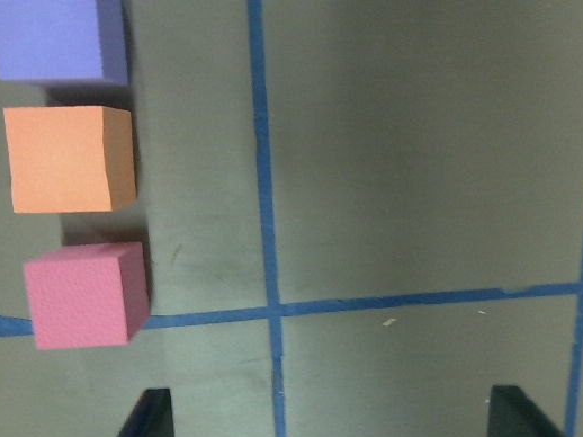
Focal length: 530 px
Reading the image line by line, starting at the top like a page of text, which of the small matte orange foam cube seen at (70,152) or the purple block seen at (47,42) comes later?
The small matte orange foam cube.

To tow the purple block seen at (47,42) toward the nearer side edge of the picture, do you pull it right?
No.

